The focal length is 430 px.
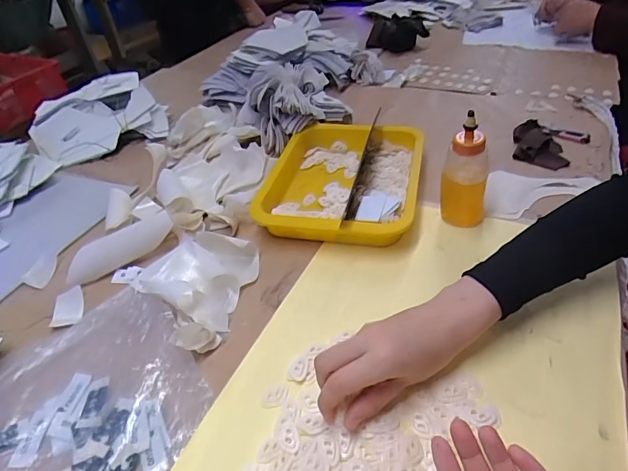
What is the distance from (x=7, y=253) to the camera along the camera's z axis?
56.6 centimetres

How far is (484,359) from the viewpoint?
0.38 m

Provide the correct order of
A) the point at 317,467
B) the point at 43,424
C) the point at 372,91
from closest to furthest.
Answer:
1. the point at 317,467
2. the point at 43,424
3. the point at 372,91

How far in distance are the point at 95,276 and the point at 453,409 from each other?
41.1 centimetres

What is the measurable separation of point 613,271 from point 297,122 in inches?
17.53

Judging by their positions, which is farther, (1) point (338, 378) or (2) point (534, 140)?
(2) point (534, 140)

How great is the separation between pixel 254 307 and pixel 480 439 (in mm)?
255

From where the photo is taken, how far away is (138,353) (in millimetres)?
406

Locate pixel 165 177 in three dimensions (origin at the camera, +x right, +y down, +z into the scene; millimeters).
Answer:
(-207, -81, 620)

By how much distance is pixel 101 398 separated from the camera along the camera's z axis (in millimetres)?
390

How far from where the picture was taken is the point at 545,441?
32.7 cm

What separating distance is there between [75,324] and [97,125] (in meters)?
0.42

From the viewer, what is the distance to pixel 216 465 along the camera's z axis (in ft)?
1.11

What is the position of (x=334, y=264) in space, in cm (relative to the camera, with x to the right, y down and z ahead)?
(2.4, 3.2, 48.3)

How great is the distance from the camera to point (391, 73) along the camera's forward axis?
969 millimetres

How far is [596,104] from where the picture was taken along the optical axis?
0.69m

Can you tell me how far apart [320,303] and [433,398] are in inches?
5.70

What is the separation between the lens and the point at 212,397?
378 mm

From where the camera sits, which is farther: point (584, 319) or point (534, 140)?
point (534, 140)

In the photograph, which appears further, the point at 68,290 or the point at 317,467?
the point at 68,290

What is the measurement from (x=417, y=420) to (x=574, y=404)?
12.7 centimetres

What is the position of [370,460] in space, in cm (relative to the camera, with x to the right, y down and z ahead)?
(4.3, 17.0, 32.7)

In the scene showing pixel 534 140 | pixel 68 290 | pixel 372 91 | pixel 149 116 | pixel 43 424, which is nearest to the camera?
pixel 43 424
